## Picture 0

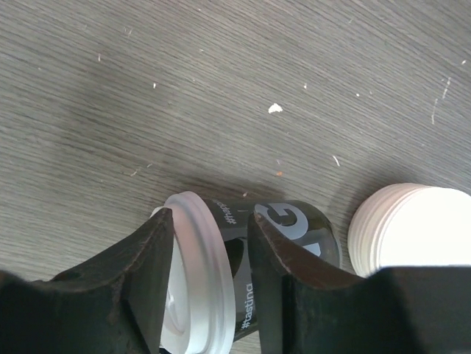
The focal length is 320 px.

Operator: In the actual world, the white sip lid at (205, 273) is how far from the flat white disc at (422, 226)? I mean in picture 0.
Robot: 16.3 centimeters or so.
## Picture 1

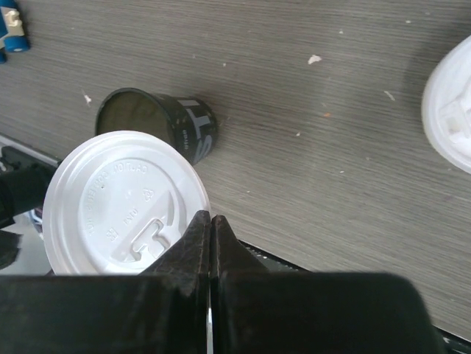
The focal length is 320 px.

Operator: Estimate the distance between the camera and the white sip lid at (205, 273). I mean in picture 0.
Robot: Roughly 14.0 centimeters.
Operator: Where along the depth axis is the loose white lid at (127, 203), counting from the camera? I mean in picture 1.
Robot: It's about 15.9 centimeters away.
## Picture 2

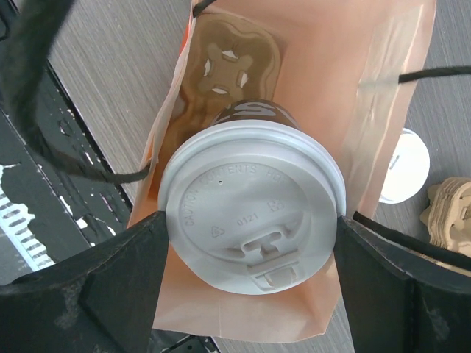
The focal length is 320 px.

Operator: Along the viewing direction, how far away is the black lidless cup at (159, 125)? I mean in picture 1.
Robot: 24.0 centimeters, roughly.
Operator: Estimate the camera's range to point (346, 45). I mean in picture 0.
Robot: I'd say 23.2 centimeters.
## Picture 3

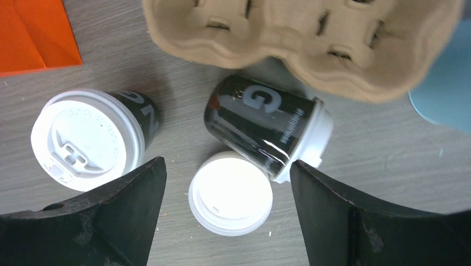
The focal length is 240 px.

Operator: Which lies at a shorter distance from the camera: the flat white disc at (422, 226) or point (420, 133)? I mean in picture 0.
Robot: Looks like the flat white disc at (422, 226).
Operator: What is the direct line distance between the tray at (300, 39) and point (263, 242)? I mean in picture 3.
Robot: Just about 27.1 centimeters.
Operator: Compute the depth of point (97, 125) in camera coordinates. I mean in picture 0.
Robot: 18.7 centimeters.
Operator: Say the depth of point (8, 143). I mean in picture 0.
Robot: Around 17.3 centimeters.
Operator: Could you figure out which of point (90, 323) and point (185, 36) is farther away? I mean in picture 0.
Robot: It's point (185, 36).
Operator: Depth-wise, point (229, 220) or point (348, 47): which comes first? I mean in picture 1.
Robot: Point (348, 47), I think.
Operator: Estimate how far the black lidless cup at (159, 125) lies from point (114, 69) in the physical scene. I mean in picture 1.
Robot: The distance is about 16.8 centimeters.
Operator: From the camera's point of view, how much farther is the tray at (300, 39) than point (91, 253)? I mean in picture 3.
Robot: My estimate is 10.9 centimeters.
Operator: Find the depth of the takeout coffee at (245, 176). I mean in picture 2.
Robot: Maybe 12.9 centimeters.
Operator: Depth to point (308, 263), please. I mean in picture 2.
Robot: I'd estimate 14.4 centimeters.
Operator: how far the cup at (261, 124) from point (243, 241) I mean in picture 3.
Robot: The distance is about 20.8 centimeters.
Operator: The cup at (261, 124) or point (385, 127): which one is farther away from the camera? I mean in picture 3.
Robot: Point (385, 127) is further away.
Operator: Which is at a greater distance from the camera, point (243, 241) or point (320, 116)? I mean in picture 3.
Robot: That's point (243, 241).
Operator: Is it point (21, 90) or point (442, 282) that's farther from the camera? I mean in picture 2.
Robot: Point (21, 90) is further.
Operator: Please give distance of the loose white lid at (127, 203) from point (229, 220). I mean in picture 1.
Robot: Straight line: 19.7 centimeters.
